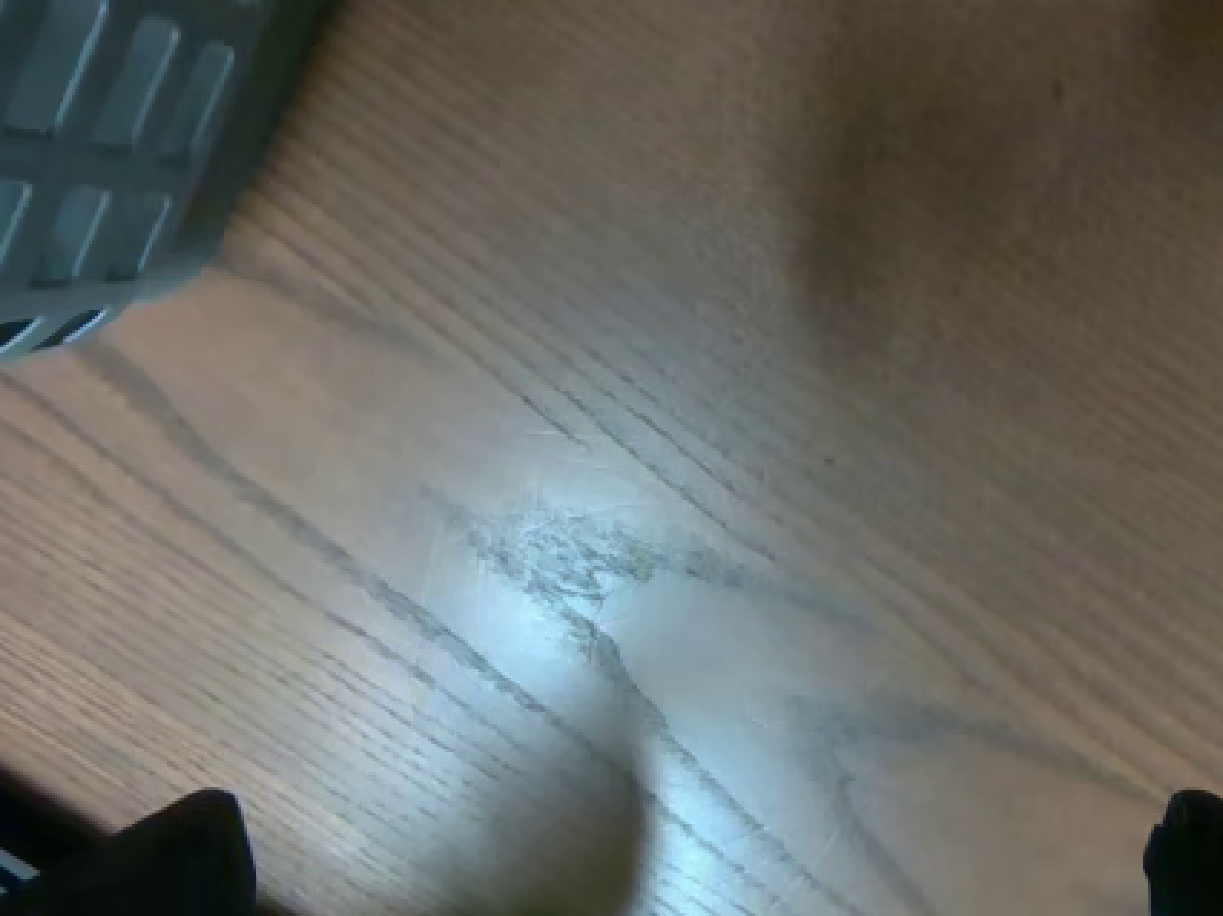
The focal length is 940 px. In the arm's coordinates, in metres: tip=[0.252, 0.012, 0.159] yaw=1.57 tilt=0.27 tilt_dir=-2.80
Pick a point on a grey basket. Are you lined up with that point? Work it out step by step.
Grey basket: pixel (15, 142)
Spot straight below the gripper: (742, 521)
Offset right in the picture ≈ -0.122 m
Offset up in the picture ≈ 0.082 m
Picture right, in the arm's axes = (cos(yaw), sin(yaw)) = (cos(1.57), sin(1.57)) = (0.001, 1.000)
Picture up, in the arm's axes = (-sin(yaw), cos(yaw)) = (-1.000, 0.001)
Move = offset right · picture right + offset up · picture up = -0.122 · (0.001, 1.000) + 0.082 · (-1.000, 0.001) = (-0.082, -0.122) m
New position = tip + move = (0.252, 0.012) + (-0.082, -0.122) = (0.170, -0.110) m
Length of the move = √((-0.082)² + (-0.122)²) = 0.147 m
Lined up (within 0.02 m)? 0.147 ≥ 0.02, so no
